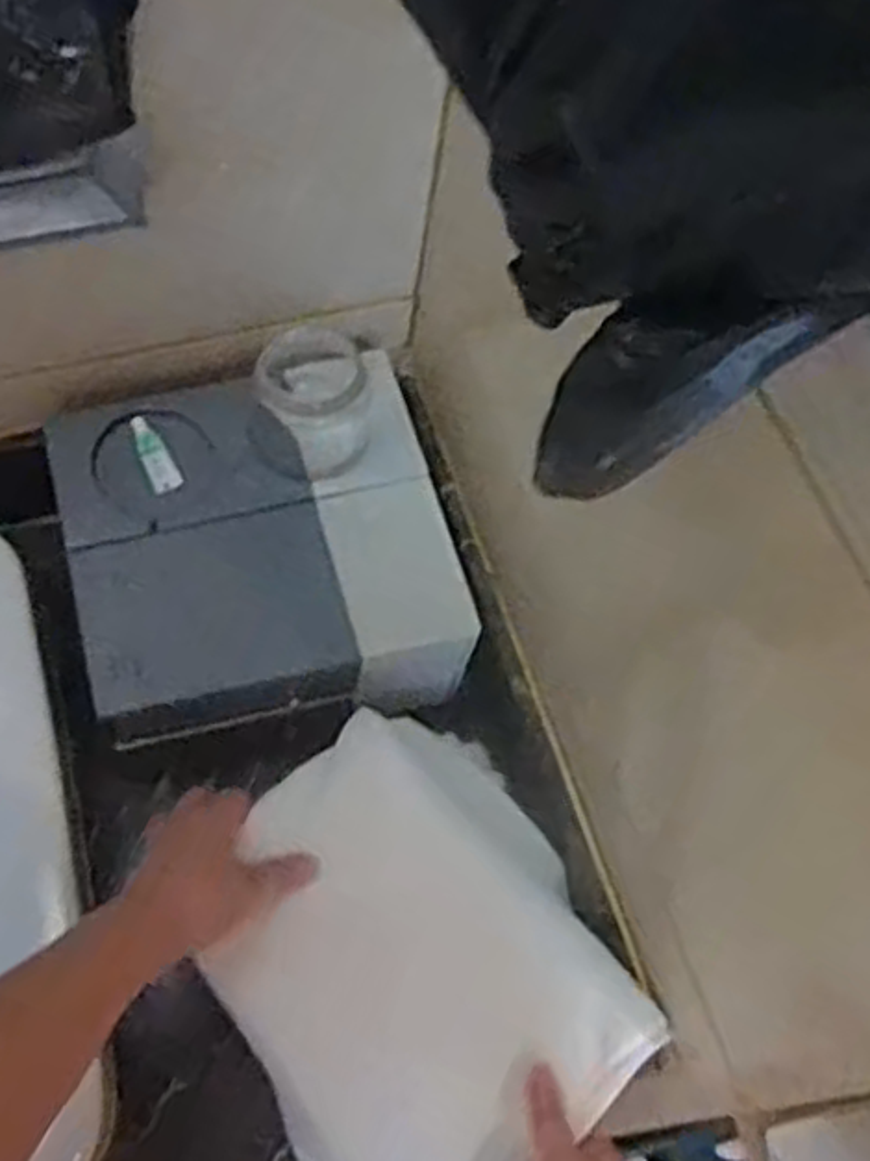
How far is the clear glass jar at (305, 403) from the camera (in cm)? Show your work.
Edge pixels: (312, 325), (312, 482)
Real size ~ 10.6 cm
Size in pixels = 482 - 325 = 157 px
Focal length ~ 1180 px
Depth = focal length * real size / size in pixels = 1180 * 10.6 / 157 = 79.7 cm
